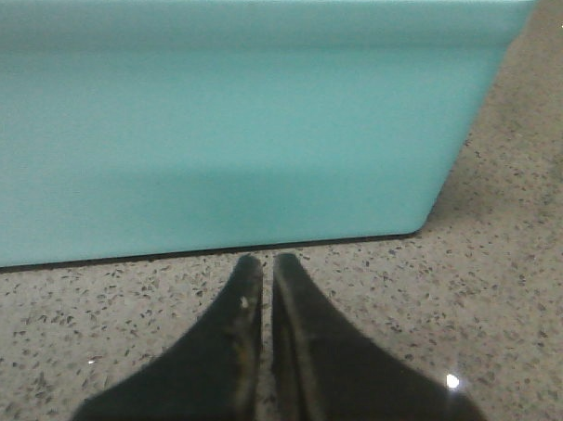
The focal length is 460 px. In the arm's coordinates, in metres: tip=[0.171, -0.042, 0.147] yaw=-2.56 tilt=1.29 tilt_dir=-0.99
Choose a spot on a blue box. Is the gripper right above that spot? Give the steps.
Blue box: at (229, 125)
Spot straight below the gripper: (260, 396)
Offset right in the picture ≈ -0.012 m
Offset up in the picture ≈ 0.055 m
Picture right, in the arm's axes = (cos(yaw), sin(yaw)) = (cos(-2.56), sin(-2.56)) = (-0.836, -0.549)
Picture up, in the arm's axes = (-sin(yaw), cos(yaw)) = (0.549, -0.836)
Move = offset right × picture right + offset up × picture up = -0.012 × (-0.836, -0.549) + 0.055 × (0.549, -0.836) = (0.040, -0.039) m
New position = tip + move = (0.171, -0.042) + (0.040, -0.039) = (0.211, -0.081) m
Length of the move = √(0.040² + (-0.039)²) = 0.056 m
Lined up (within 0.02 m)? 0.056 ≥ 0.02, so no
